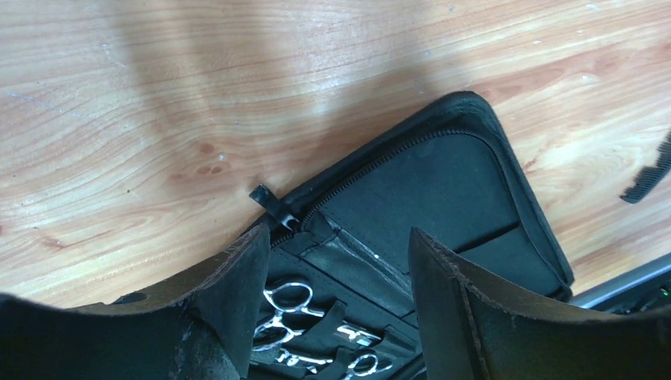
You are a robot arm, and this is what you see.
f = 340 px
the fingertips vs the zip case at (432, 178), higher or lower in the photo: Lower
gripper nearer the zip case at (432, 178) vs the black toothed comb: The zip case
